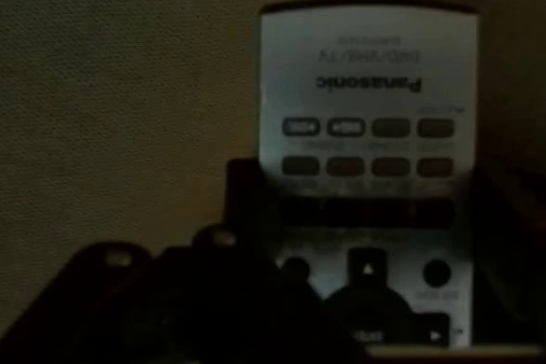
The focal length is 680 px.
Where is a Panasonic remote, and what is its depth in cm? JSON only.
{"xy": [368, 126], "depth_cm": 16.1}
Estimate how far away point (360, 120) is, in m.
0.161
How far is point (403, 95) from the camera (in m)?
0.160
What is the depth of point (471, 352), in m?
0.097
